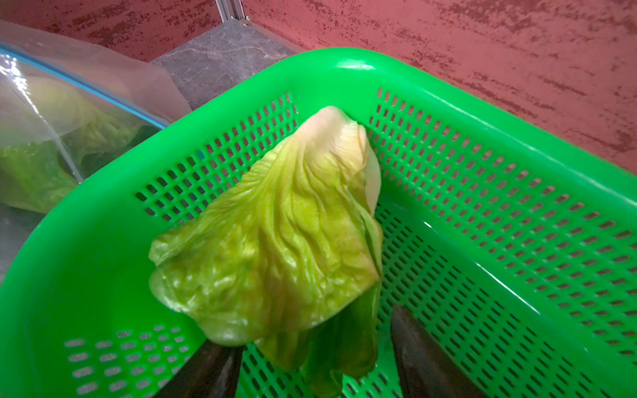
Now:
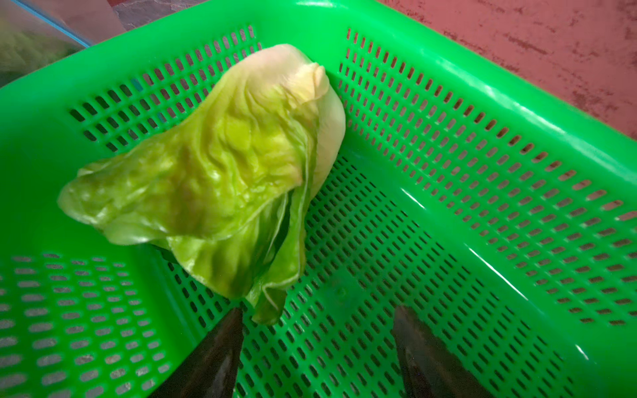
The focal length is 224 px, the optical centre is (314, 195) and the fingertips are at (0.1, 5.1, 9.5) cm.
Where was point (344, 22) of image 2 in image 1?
[375, 82]
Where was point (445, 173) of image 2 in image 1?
[476, 215]
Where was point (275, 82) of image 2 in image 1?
[326, 150]
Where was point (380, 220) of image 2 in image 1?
[420, 267]
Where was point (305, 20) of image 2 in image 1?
[338, 81]
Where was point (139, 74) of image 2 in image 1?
[193, 152]
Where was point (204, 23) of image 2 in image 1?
[249, 98]
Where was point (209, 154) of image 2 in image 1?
[282, 236]
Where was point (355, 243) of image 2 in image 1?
[399, 294]
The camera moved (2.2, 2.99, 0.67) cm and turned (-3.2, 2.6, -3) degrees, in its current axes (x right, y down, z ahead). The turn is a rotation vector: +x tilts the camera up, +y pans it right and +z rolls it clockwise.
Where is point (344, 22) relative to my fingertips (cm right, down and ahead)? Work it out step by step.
Match in image 1: (375, 82)
Lens distortion: small
Without the rotation = (375, 82) rotated by (3.2, -2.6, 3) degrees = (372, 71)
Parallax in y = 71 − 22 = 49 px
Pixels from centre = 71 − 195 = -124 px
Depth = (focal length × move down − pixels from centre × move ahead) ÷ parallax = (224 × 2.99 − (-124) × 0.67) ÷ 49 = (669.76 − (-83.08)) ÷ 49 = 752.84 ÷ 49 = 15.4 cm
Right of the camera ≈ 2.1 cm
Down from the camera ≈ -11.1 cm
Offset = (right, down, depth) − fingertips = (2.1, -11.1, 15.4) − (0.1, 5.1, 9.5) = (2.0, -16.2, 5.9) cm
Between the fingers? no
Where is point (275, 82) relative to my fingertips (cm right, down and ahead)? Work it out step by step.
Match in image 1: (326, 150)
Lens distortion: small
Without the rotation = (326, 150) rotated by (3.2, -2.6, 3) degrees = (319, 137)
Parallax in y = 137 − 82 = 55 px
Pixels from centre = 137 − 195 = -58 px
Depth = (focal length × move down − pixels from centre × move ahead) ÷ parallax = (224 × 2.99 − (-58) × 0.67) ÷ 55 = (669.76 − (-38.86)) ÷ 55 = 708.62 ÷ 55 = 12.9 cm
Right of the camera ≈ -2.3 cm
Down from the camera ≈ -6.1 cm
Offset = (right, down, depth) − fingertips = (-2.3, -6.1, 12.9) − (0.1, 5.1, 9.5) = (-2.4, -11.2, 3.4) cm
Between the fingers? no
